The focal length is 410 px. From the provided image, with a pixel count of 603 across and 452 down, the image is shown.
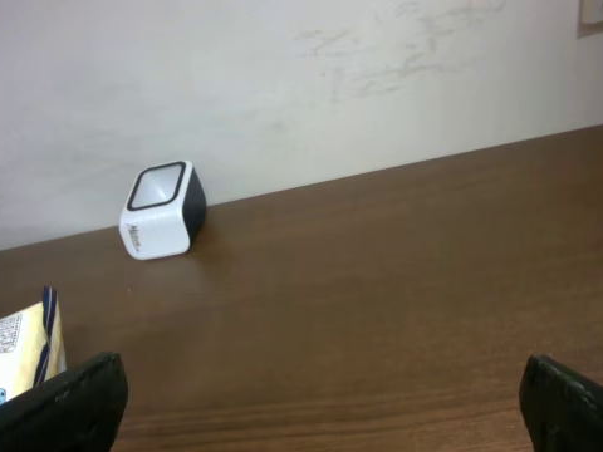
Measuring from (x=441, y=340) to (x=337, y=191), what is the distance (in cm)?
31.5

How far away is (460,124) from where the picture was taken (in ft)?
1.877

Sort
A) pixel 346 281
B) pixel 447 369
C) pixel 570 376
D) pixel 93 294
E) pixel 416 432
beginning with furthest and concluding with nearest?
pixel 93 294 > pixel 346 281 > pixel 447 369 > pixel 416 432 > pixel 570 376

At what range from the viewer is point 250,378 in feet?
1.067

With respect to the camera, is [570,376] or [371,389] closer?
[570,376]

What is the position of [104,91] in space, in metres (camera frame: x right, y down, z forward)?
(-0.275, -0.190, 0.582)

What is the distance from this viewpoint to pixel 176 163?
23.08 inches

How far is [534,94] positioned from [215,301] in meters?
0.501

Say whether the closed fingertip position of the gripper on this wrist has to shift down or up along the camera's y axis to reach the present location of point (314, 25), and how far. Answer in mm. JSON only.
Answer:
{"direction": "up", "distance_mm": 294}

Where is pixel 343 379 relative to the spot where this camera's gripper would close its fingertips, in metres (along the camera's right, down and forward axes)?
(0.027, 0.079, 0.206)

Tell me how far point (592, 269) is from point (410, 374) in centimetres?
18.3

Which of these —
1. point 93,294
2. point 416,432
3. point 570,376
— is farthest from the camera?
point 93,294

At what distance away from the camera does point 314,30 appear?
52.6cm

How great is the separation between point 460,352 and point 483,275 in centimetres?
9.1

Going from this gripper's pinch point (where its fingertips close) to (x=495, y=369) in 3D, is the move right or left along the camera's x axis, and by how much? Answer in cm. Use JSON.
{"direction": "right", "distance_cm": 12.9}

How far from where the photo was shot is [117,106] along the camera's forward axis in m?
0.592

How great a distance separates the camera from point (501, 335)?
0.968ft

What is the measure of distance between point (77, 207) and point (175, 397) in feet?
1.538

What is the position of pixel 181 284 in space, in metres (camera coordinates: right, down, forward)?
(-0.137, 0.067, 0.477)

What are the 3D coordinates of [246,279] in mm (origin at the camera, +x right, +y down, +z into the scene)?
(-59, 58, 451)

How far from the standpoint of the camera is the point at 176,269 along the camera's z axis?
51.2 centimetres

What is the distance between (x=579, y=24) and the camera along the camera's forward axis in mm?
499

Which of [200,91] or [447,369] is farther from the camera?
[200,91]

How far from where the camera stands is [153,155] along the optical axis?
62.6cm

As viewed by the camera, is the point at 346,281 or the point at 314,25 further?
the point at 314,25

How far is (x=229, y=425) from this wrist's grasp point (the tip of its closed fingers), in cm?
23.3

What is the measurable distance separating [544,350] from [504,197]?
0.745 feet
